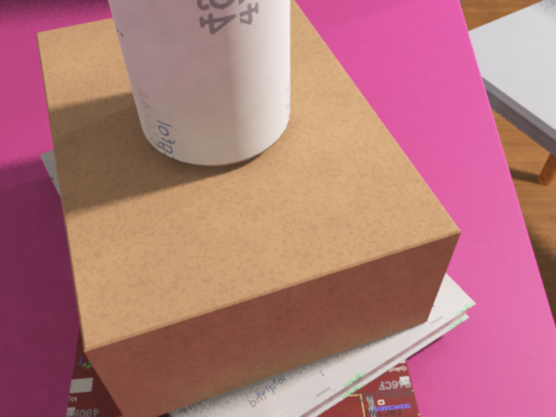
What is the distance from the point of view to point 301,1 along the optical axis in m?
0.503

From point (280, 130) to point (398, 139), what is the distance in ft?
0.552

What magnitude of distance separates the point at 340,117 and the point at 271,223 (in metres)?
0.068

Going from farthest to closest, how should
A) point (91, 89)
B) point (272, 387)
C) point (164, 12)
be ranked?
point (91, 89) → point (272, 387) → point (164, 12)

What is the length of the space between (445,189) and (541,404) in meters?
0.138

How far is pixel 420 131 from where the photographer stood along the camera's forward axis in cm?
39.2

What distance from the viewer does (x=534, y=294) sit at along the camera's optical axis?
307mm

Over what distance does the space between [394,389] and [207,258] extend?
118mm

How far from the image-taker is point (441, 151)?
379mm

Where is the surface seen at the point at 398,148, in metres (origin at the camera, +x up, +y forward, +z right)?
(0.026, 0.244, 0.052)

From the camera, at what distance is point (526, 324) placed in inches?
11.66

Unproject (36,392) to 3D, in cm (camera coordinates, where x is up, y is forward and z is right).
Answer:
(-9.0, 27.7, -11.8)

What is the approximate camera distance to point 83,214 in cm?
22.3

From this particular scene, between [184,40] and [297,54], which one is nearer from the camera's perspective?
[184,40]

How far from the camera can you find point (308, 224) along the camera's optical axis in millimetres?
218

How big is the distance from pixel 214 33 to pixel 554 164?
1.104 meters

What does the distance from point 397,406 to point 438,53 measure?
0.969 feet

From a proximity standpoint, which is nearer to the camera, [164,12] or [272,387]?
[164,12]

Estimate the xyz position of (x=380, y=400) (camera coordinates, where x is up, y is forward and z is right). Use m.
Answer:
(-0.088, 0.261, 0.047)

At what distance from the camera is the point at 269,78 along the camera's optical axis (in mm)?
213

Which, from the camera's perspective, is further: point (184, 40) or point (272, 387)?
point (272, 387)

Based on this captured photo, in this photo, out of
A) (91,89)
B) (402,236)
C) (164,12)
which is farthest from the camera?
(91,89)

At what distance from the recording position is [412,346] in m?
0.272
